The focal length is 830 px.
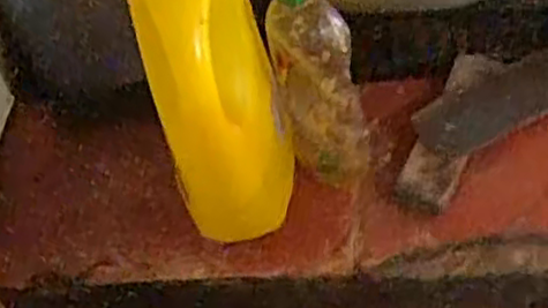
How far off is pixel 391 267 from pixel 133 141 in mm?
346

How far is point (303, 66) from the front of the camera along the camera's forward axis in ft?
2.335

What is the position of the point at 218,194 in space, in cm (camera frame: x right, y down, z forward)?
(-4.7, 3.4, 72.5)

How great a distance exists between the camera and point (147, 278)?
2.674 ft

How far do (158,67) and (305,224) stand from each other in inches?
8.44

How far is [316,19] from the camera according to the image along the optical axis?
675 mm

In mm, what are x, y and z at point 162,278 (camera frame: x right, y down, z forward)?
(-105, 118, 813)

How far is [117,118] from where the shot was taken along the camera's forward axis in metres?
0.971

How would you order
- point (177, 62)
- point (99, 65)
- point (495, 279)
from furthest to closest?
point (99, 65)
point (495, 279)
point (177, 62)

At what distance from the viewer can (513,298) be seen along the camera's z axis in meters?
0.778

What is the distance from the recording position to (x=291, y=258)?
78.9 centimetres

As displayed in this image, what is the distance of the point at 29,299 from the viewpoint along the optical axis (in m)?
0.837

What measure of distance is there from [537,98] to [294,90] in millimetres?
298

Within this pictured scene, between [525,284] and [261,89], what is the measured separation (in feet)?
1.009

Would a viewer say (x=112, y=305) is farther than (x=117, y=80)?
No

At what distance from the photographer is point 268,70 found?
2.440 feet

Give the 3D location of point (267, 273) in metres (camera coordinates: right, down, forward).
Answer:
(-0.006, 0.113, 0.794)

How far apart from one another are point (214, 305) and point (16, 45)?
1.284 ft

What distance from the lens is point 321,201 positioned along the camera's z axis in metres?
0.791

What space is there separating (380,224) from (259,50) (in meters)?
0.204

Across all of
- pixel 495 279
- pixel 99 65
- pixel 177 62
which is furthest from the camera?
pixel 99 65

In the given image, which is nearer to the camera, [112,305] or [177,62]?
[177,62]

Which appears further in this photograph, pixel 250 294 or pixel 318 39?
pixel 250 294
